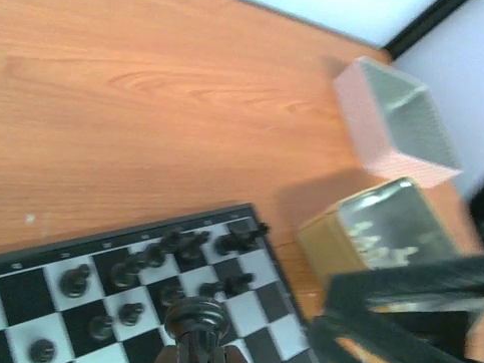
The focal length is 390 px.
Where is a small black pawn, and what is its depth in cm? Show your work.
Location: (73, 284)
Edges: (61, 276), (87, 282)
Apparent size = √((87 − 61)² + (282 − 276)²) = 27 px
Physical size ≈ 1.8 cm
Depth = focal length × physical size / apparent size = 390 × 1.8 / 27 = 26.0 cm
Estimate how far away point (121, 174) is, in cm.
33.8
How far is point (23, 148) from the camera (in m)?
0.303
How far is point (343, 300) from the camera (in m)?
0.134
